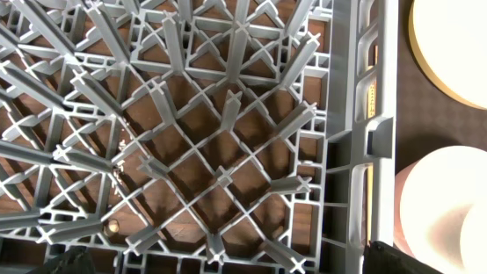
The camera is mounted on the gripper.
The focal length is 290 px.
- What would it take, sideways and vertically, for the arm to point at the grey plastic lattice dish rack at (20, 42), in mm? Use signs: + is right and up.
= (-193, +53)
- Along the approach direction, how far is the grey plastic lattice dish rack past the fingertips, in mm?
= 218
